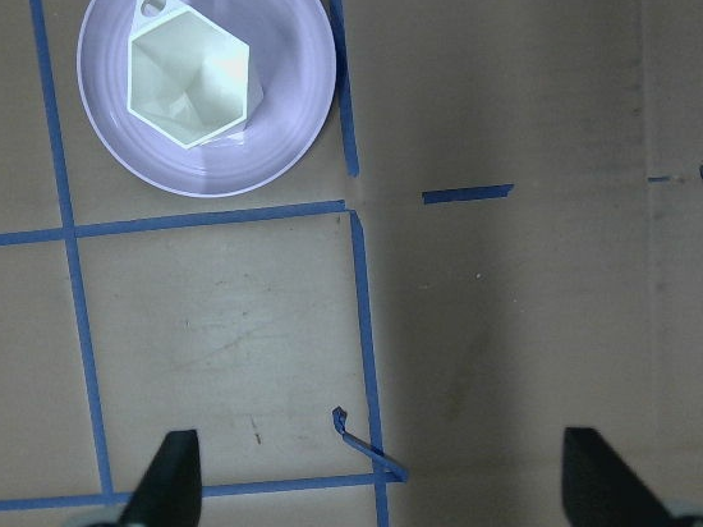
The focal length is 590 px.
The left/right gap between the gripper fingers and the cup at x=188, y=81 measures 130 mm to the left.
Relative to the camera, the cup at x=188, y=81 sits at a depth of 465 mm.
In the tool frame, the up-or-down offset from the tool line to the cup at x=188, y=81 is 135 mm up.
